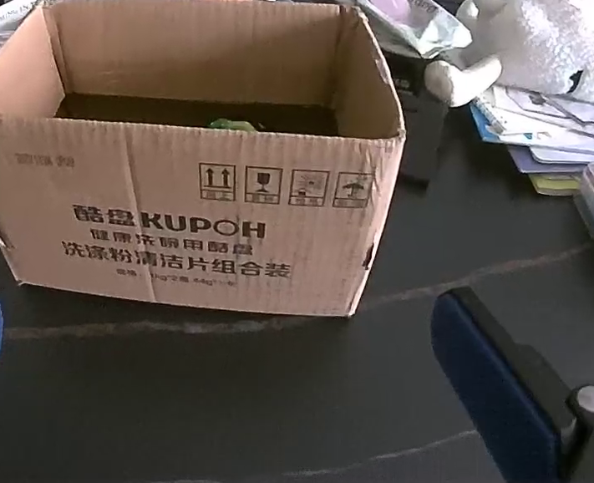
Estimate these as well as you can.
- Checking: how far is pixel (215, 482) from my camera right now in centimetres? Reply in plain English.
- It's 26.4 cm away.
- Give the range difference of the plush toy at pixel (558, 47) relative to pixel (3, 237). I need it in centimetres. Reply in plain English.
- The gap is 14.9 cm.
- How far away does pixel (530, 58) sit from the point where this was shot in centimetres? Reply in plain English.
- Estimated at 44.3 cm.
- How far is pixel (334, 367) from where the picture was taken in centimetres? Reply in plain English.
- Roughly 31.8 cm.
